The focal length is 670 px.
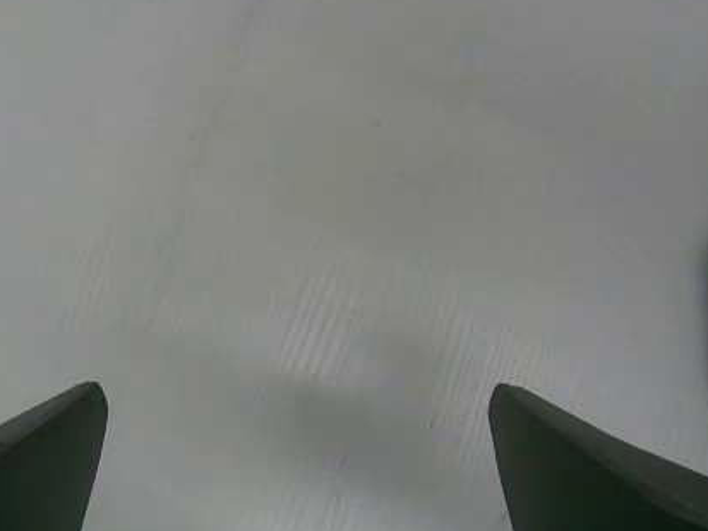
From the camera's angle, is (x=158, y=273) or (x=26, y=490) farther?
(x=158, y=273)

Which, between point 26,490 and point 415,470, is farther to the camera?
point 415,470

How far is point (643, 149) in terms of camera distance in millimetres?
350

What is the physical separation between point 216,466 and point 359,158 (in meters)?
0.176

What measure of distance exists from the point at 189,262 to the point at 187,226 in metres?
0.019

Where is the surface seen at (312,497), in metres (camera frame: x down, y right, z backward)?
(0.118, -0.021, -0.331)

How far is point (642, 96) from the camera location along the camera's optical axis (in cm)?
35.4

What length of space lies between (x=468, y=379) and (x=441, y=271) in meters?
0.056

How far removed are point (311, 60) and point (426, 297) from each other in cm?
14.0

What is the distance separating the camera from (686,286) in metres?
0.339

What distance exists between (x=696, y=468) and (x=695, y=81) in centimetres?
19.1

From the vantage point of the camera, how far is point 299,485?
0.332 m

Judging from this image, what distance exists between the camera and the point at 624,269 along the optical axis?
34.2cm

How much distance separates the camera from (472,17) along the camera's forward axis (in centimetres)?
36.3

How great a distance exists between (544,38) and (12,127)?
0.953 ft

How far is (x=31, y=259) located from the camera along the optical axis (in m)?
0.354

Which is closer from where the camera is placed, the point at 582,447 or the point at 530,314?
the point at 582,447

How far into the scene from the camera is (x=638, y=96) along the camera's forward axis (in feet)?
1.160

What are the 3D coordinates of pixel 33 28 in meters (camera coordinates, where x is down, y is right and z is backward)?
(-0.134, -0.181, -0.372)

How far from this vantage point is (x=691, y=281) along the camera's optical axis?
340mm

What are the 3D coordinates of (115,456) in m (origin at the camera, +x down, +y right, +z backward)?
(0.101, -0.126, -0.338)
